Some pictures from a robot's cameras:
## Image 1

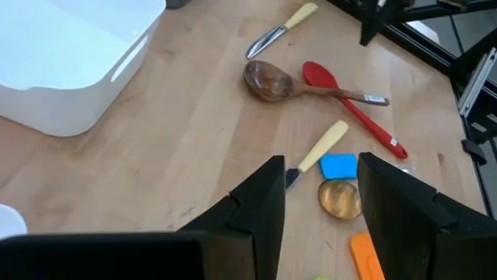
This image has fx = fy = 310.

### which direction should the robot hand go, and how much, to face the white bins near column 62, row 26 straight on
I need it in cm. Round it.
Left by 23 centimetres, up by 3 centimetres

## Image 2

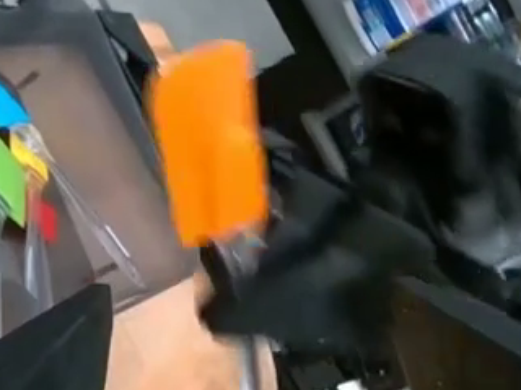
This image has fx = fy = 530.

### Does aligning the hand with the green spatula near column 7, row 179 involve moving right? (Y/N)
N

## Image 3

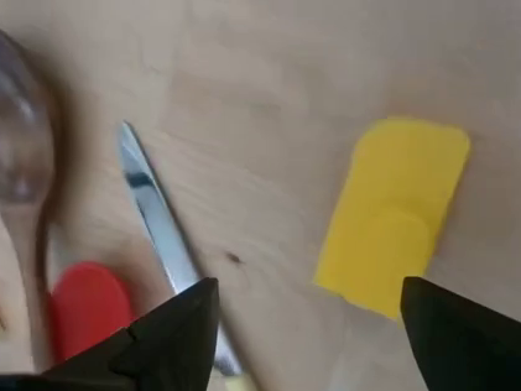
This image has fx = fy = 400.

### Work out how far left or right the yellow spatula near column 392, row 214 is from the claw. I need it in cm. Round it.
Right by 3 centimetres

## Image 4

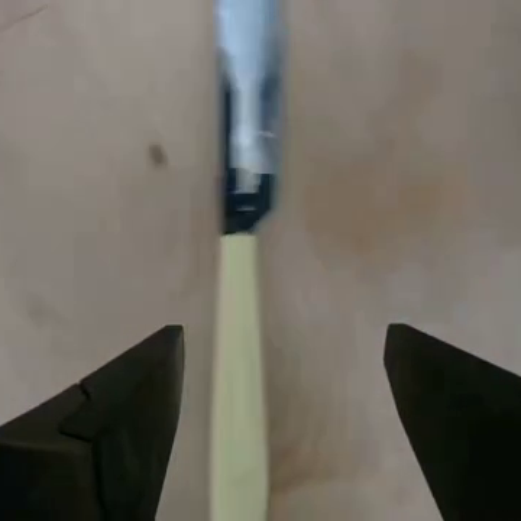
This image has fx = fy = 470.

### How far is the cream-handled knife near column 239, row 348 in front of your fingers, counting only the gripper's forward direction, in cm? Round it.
4 centimetres

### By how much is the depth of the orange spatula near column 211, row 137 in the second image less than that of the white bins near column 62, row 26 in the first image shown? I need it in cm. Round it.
15 centimetres

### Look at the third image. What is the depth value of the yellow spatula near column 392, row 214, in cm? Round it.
12 centimetres

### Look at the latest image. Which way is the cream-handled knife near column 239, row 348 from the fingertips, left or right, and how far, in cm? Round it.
Left by 1 centimetre

